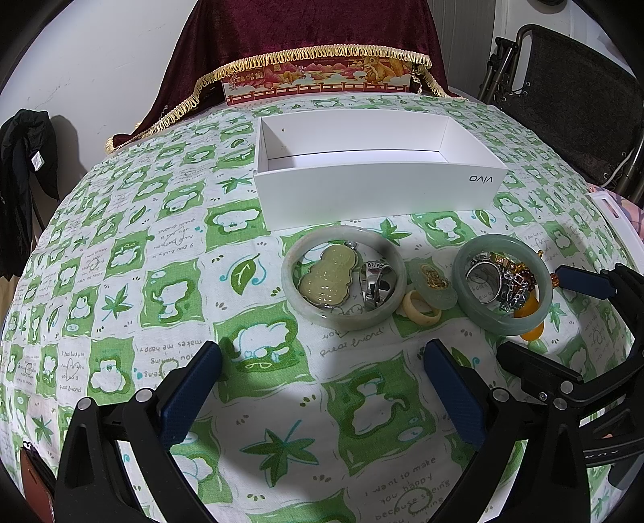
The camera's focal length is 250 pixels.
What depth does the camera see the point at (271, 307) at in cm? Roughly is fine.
12
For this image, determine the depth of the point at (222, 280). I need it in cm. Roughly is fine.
13
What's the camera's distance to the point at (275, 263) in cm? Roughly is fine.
14
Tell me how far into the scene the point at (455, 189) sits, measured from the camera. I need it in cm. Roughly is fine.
15
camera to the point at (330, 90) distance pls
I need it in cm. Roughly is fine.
41
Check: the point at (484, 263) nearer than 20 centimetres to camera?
Yes.
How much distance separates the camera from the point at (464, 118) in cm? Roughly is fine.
32
